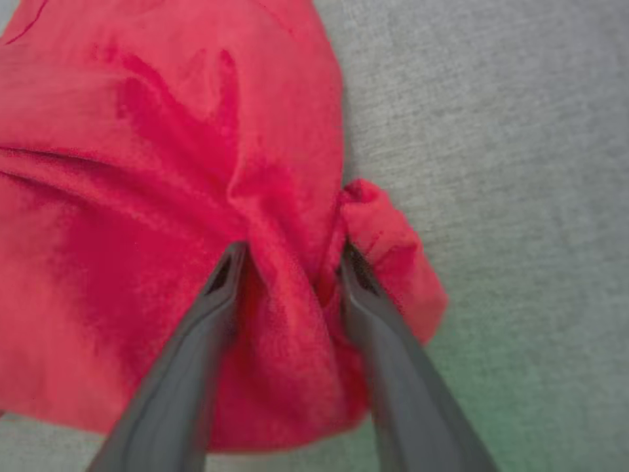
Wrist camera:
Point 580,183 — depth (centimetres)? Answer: 8.8 cm
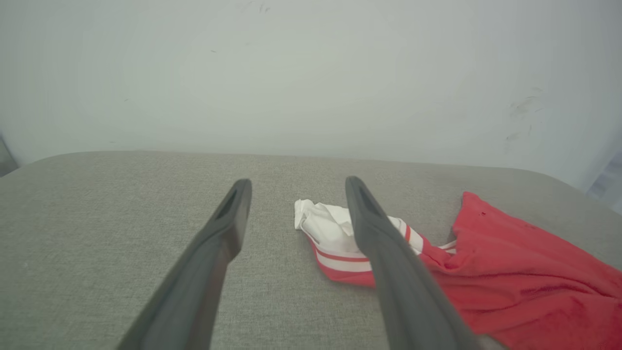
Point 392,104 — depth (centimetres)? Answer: 61.6 cm
